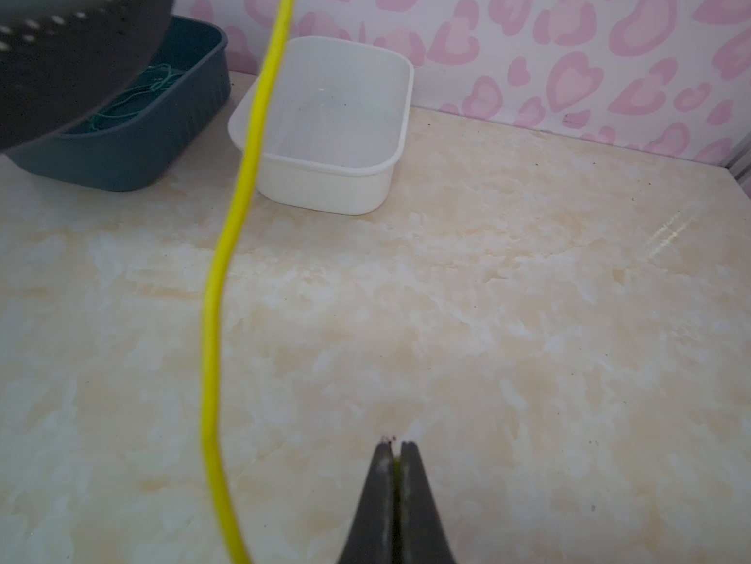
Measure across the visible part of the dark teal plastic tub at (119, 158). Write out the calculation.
Real size ~ 21.0 cm
Edges: (64, 181), (224, 48)
Size in the image = sqrt((224 - 64)**2 + (181 - 48)**2) = 208 px
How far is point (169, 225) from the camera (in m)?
0.309
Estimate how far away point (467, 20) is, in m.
0.430
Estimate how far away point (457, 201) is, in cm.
37.9
